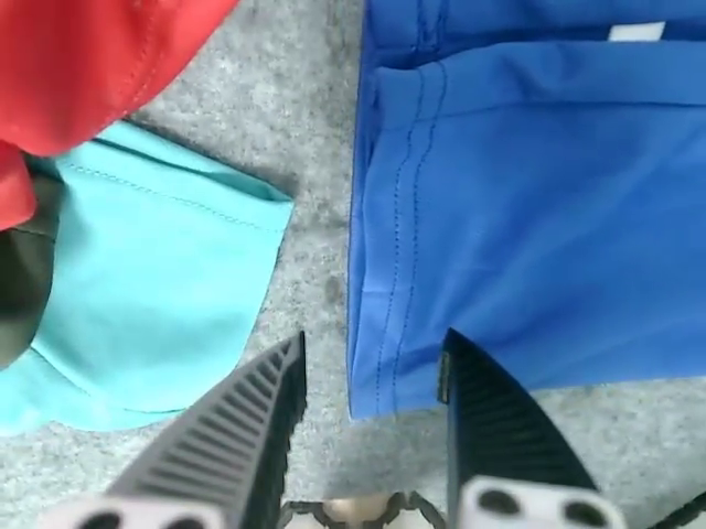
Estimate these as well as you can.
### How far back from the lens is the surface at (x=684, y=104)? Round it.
15 cm

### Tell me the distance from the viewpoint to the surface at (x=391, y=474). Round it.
24 cm

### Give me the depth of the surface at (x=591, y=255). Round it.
17 cm

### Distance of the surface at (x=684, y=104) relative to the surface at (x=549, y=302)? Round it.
7 cm

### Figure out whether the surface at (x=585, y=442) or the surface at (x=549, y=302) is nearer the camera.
the surface at (x=549, y=302)

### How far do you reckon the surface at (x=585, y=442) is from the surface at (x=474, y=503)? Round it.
20 cm

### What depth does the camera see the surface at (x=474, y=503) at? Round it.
7 cm

